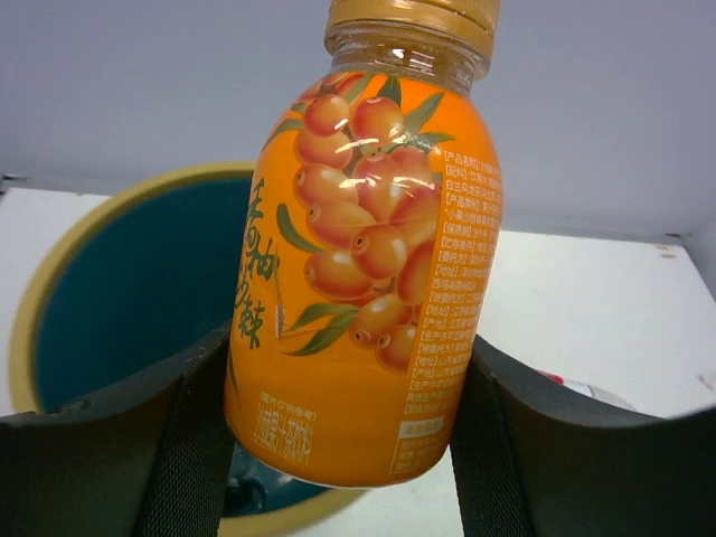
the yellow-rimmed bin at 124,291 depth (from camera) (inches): 12.4
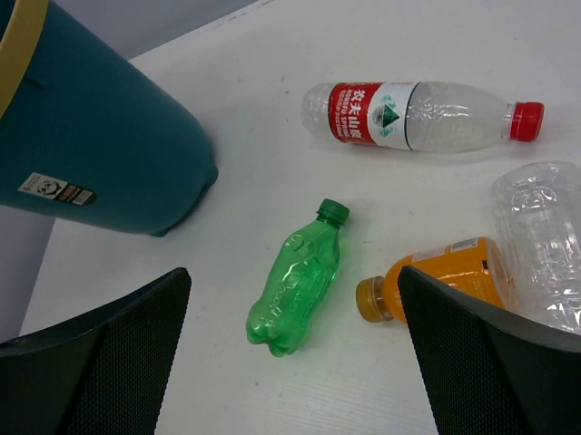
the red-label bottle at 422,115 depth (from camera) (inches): 12.4
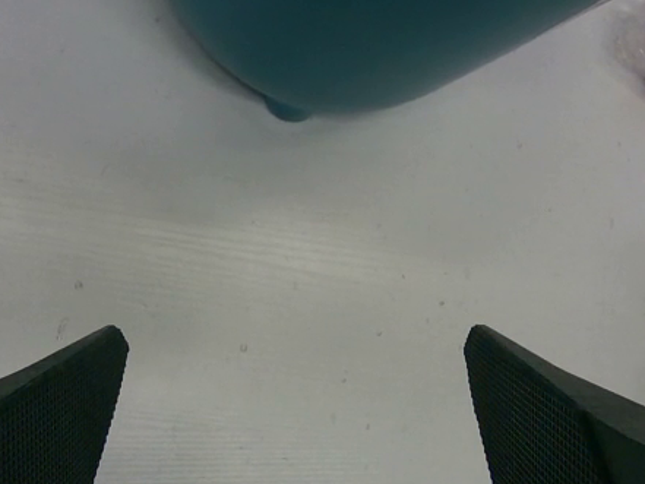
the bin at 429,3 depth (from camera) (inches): 7.7
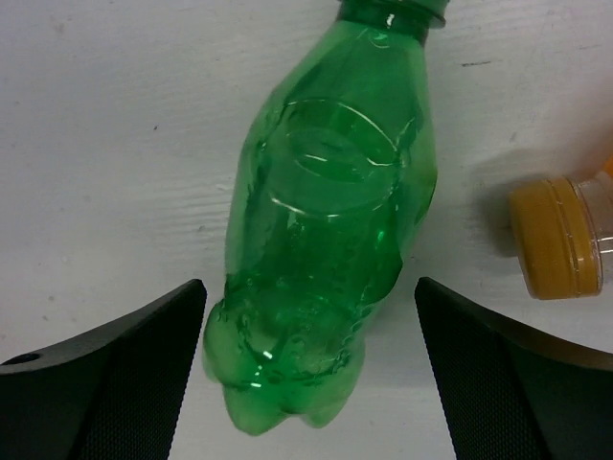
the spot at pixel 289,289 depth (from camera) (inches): 4.4
